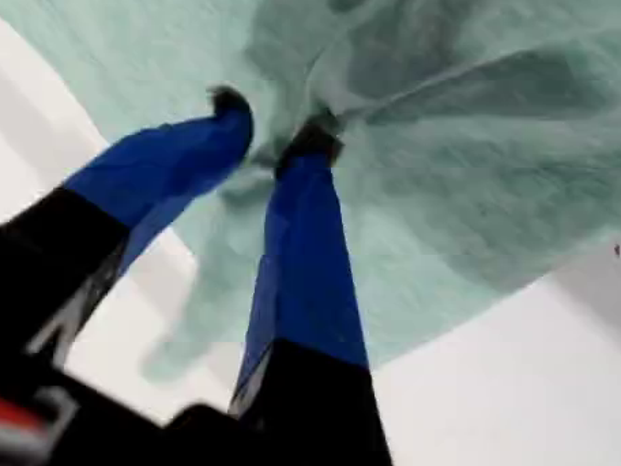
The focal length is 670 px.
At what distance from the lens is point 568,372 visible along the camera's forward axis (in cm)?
18.6

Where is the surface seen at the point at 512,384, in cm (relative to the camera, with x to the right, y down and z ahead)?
(5.8, 4.4, 19.9)

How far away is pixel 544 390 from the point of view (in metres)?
0.19

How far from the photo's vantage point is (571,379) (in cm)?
18.6

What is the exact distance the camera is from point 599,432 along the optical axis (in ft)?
0.62

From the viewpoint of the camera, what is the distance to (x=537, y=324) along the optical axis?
0.19 meters

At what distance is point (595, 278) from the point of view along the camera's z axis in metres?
0.17

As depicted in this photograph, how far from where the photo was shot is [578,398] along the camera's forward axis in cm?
18.8

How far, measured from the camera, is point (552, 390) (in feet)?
0.63

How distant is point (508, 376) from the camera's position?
199 mm

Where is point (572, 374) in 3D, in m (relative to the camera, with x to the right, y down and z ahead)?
(0.070, 0.038, 0.185)
